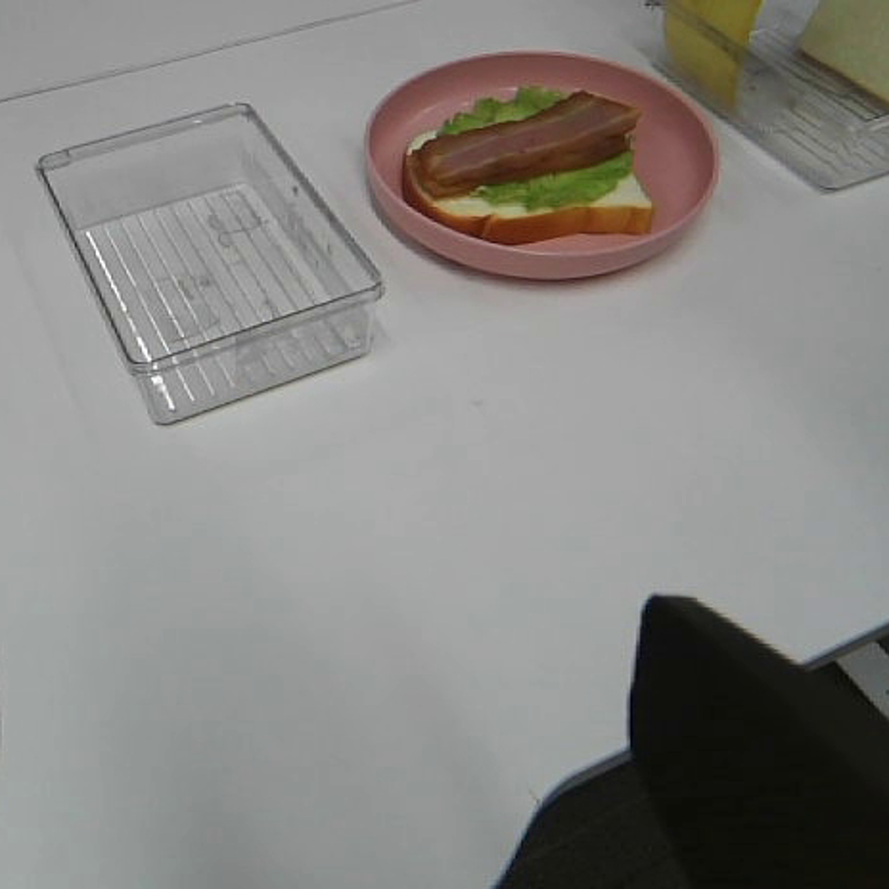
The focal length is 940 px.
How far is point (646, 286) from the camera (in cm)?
52.9
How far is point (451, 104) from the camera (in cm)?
63.4
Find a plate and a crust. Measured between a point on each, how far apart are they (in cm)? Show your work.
Plate: at (673, 138), depth ≈ 58.5 cm
Crust: at (585, 219), depth ≈ 54.2 cm
Offset across the image ≈ 8.8 cm
Depth offset = 58.5 - 54.2 = 4.3 cm
Straight-line distance = √(offset across the image² + depth offset²) = √(8.8² + 4.3²) = 9.8 cm
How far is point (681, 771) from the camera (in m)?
0.108
